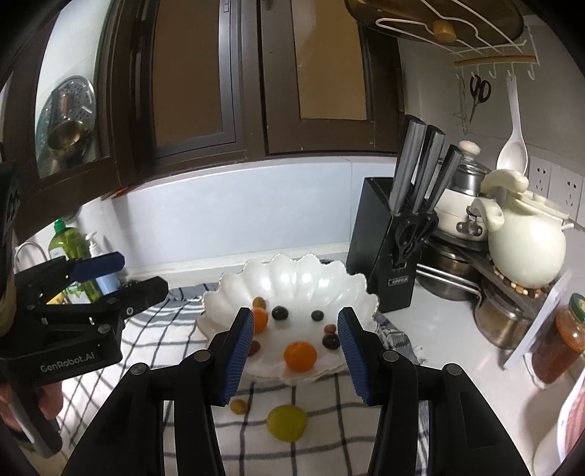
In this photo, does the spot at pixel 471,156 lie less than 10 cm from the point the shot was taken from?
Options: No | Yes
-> No
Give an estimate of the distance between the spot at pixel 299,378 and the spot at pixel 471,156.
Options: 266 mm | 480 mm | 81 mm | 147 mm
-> 480 mm
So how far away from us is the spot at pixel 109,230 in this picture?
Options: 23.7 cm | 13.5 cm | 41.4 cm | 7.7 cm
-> 41.4 cm
